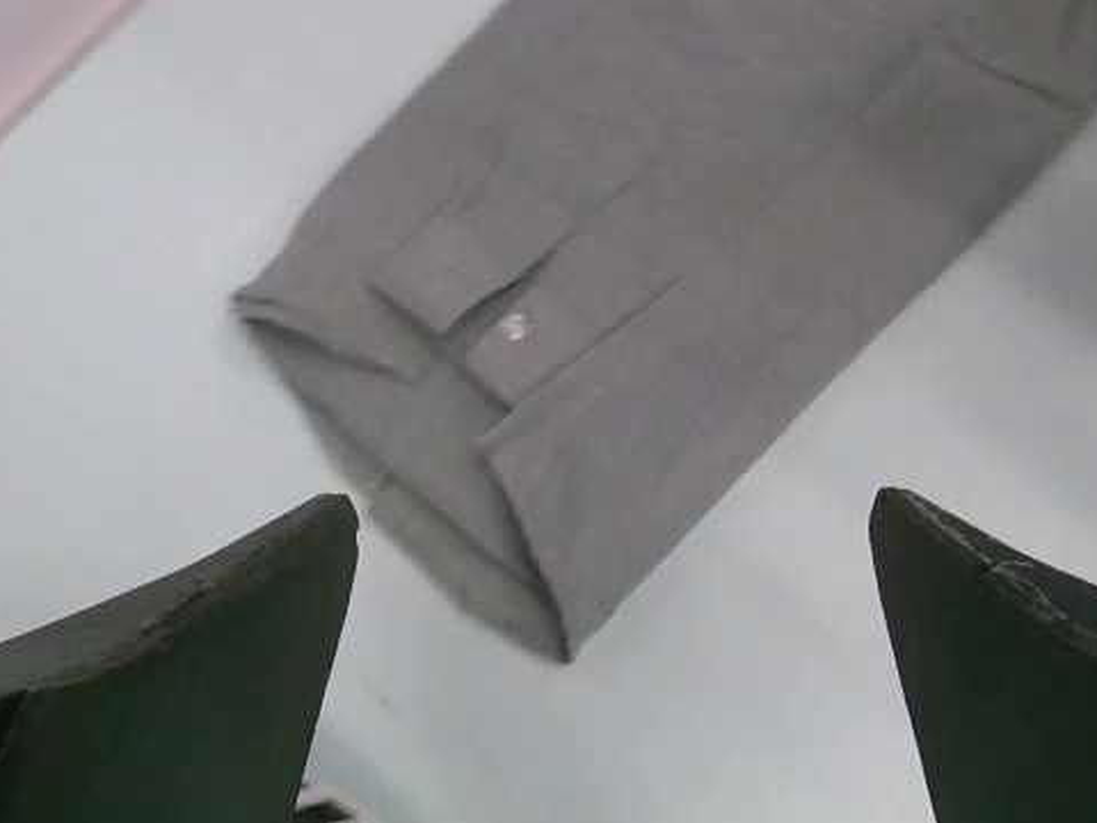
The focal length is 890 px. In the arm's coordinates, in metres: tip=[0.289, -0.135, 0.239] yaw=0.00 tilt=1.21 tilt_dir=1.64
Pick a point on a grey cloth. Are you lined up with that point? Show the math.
Grey cloth: pixel (558, 302)
Going straight down, the gripper lands at: (714, 610)
Offset right in the picture ≈ -0.062 m
Offset up in the picture ≈ 0.134 m
Picture right, in the arm's axes = (cos(yaw), sin(yaw)) = (cos(0.00), sin(0.00)) = (1.000, 0.000)
Picture up, in the arm's axes = (-sin(yaw), cos(yaw)) = (0.000, 1.000)
Move = offset right · picture right + offset up · picture up = -0.062 · (1.000, 0.000) + 0.134 · (0.000, 1.000) = (-0.062, 0.134) m
New position = tip + move = (0.289, -0.135) + (-0.062, 0.134) = (0.227, -0.001) m
Length of the move = √((-0.062)² + 0.134²) = 0.148 m
Lined up (within 0.02 m)? 0.148 ≥ 0.02, so no
